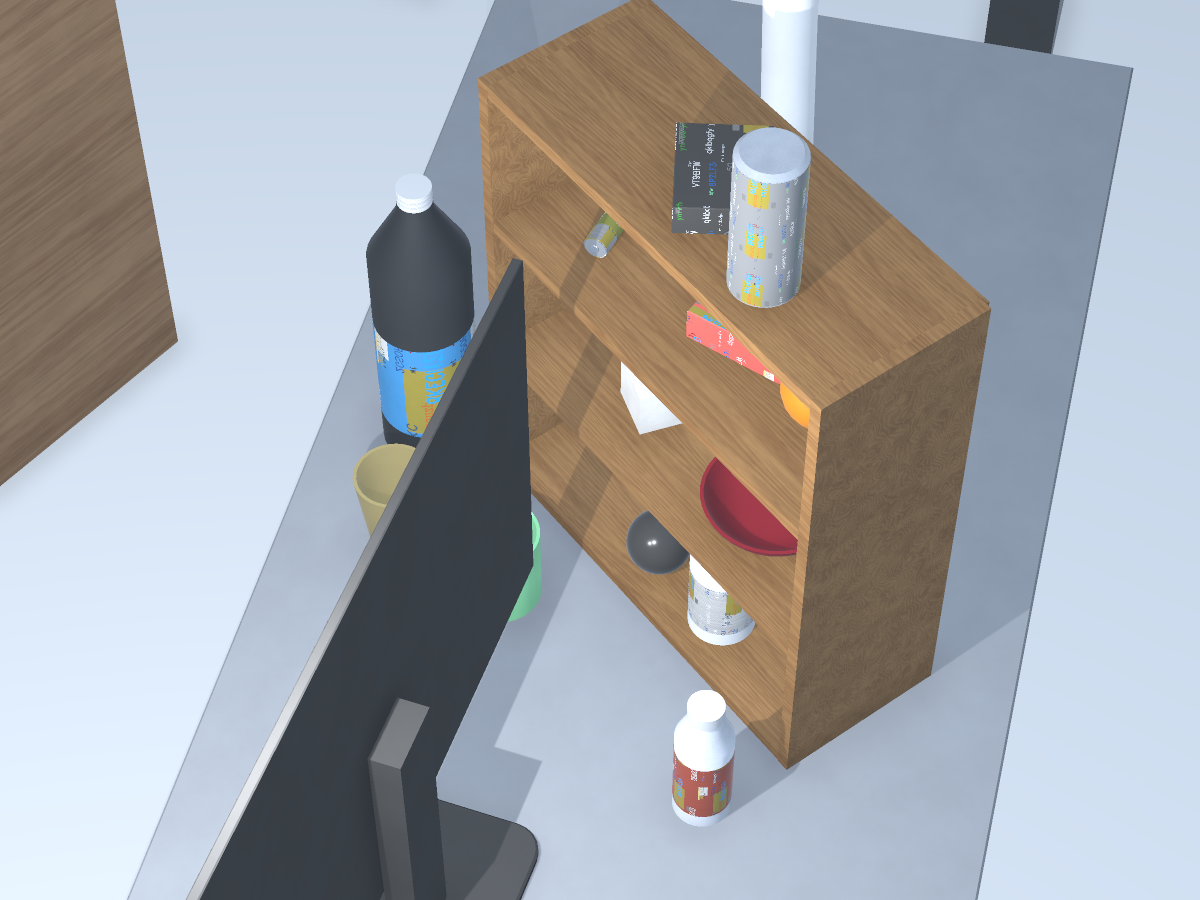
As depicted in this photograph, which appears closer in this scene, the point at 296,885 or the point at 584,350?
the point at 296,885

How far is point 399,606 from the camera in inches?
74.96

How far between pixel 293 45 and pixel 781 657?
1963mm

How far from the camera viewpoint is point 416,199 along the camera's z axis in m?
2.22

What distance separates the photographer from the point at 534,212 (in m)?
2.21

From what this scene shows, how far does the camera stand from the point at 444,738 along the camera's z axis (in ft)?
6.99

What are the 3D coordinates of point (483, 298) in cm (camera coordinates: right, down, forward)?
(-11.0, -14.3, 257.3)

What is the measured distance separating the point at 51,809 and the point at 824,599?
1407mm

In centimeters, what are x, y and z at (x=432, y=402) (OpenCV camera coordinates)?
(-14.6, -4.1, 237.8)

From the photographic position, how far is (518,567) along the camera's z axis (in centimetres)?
221.6

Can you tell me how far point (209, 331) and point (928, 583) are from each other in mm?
1691

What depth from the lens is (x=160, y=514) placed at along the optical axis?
3.46m

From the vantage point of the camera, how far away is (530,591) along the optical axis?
2.33m

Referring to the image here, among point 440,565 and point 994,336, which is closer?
point 440,565

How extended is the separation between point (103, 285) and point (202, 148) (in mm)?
487

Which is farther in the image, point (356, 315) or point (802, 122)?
point (356, 315)

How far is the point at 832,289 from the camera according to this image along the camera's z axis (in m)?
1.96
